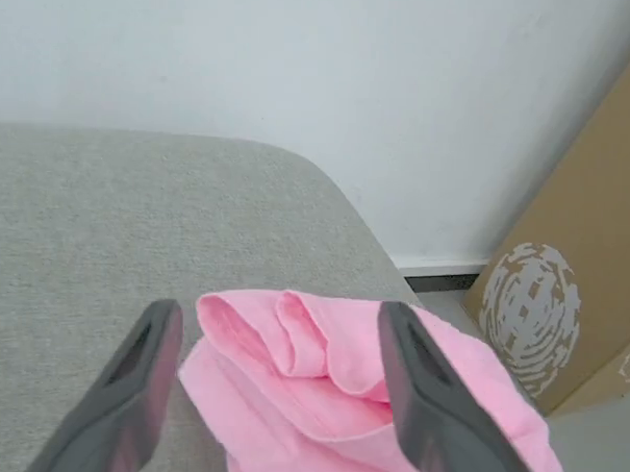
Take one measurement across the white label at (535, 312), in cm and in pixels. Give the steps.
True span ≈ 18.0 cm
Edge pixels: (499, 262), (569, 357)
Span in pixels = √((569 − 499)² + (357 − 262)²) = 118 px
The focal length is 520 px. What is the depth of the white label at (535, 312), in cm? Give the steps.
Distance from the camera = focal length × true span / span in pixels = 520 × 18.0 / 118 = 79.3 cm
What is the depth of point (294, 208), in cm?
39.4
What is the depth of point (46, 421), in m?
0.207
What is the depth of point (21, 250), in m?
0.273
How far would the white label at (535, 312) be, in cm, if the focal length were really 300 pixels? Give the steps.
Distance from the camera = focal length × true span / span in pixels = 300 × 18.0 / 118 = 45.8 cm
